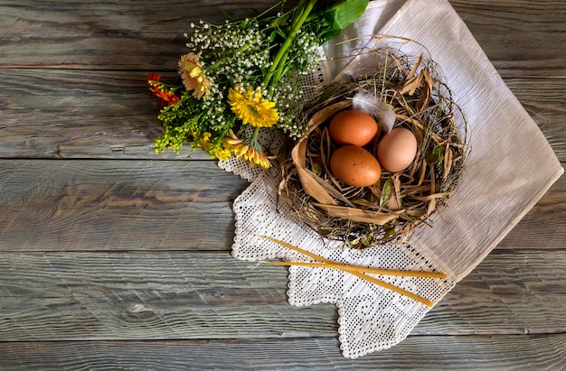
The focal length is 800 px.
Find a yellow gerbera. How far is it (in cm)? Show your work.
Position in the image: (252, 106)
Edges: (228, 91), (276, 122)
Span in pixels = √((276 - 228)² + (122 - 91)²) = 57 px
Real span ≈ 6.3 cm
Distance from the camera = focal length · real span / span in pixels = 800 · 6.3 / 57 = 88.4 cm
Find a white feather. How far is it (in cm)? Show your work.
Position in the image: (375, 109)
Edges: (355, 94), (394, 124)
Span in pixels = √((394 - 355)² + (124 - 94)²) = 49 px
Real span ≈ 5.6 cm
Distance from the camera = focal length · real span / span in pixels = 800 · 5.6 / 49 = 91.4 cm
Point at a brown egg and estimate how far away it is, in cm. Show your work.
Position in the image: (355, 166)
Edges: (331, 156), (379, 176)
Span in pixels = √((379 - 331)² + (176 - 156)²) = 52 px
Real span ≈ 5.8 cm
Distance from the camera = focal length · real span / span in pixels = 800 · 5.8 / 52 = 89.2 cm
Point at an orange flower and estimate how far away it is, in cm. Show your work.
Position in the image: (193, 75)
Edges: (185, 54), (202, 97)
Span in pixels = √((202 - 185)² + (97 - 54)²) = 46 px
Real span ≈ 5.1 cm
Distance from the camera = focal length · real span / span in pixels = 800 · 5.1 / 46 = 88.7 cm
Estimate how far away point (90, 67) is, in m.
1.012
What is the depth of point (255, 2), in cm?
101.5
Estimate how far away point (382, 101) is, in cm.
92.0
